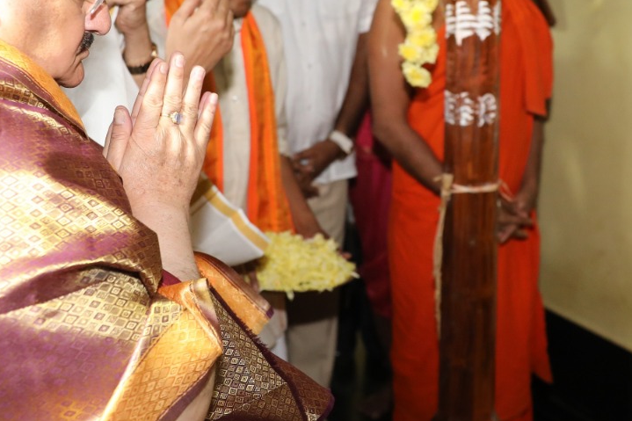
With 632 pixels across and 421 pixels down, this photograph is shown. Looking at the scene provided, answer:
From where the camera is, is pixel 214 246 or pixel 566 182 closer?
pixel 214 246

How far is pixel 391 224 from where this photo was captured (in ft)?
11.6

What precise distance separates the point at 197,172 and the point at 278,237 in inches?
60.1

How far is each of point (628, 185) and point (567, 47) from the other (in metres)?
0.71

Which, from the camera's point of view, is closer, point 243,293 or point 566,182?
point 243,293

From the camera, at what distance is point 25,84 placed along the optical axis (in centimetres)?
145

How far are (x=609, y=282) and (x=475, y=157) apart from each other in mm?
1629

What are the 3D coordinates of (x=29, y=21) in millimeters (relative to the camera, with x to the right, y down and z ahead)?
(-480, -319, 1519)

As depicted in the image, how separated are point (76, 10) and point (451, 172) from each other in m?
1.47

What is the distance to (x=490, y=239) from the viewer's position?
2.76m

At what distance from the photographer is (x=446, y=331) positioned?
9.37 ft

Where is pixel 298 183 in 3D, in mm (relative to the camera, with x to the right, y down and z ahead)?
(-68, -114, 3666)

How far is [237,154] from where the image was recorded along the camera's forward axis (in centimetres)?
313

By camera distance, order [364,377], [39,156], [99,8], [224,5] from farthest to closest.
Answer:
1. [364,377]
2. [224,5]
3. [99,8]
4. [39,156]

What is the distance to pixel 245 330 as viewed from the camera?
5.73 ft

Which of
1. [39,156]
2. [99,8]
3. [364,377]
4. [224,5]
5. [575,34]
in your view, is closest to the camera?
[39,156]

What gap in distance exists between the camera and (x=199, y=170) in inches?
66.4

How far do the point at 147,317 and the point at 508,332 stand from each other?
2.25 m

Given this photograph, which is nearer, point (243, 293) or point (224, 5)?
point (243, 293)

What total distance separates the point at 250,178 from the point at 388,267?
115cm

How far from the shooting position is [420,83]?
3.07m

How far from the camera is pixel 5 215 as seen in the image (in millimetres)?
1303

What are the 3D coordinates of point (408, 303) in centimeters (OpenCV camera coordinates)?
(36, 35, 344)
